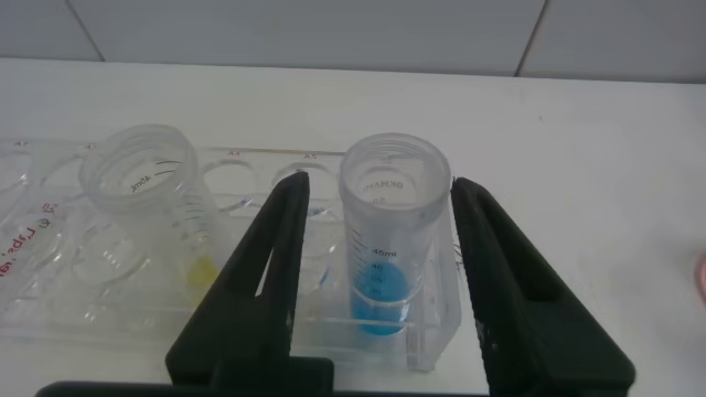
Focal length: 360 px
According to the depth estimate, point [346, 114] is 0.30 metres from the camera.
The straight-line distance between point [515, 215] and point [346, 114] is 0.15 metres.
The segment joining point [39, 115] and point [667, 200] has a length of 0.50 metres.
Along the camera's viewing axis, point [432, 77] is 0.33 metres out.
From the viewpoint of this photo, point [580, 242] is 0.22 metres away.
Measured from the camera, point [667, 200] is 0.24 metres away.
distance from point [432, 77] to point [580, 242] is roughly 0.19 metres
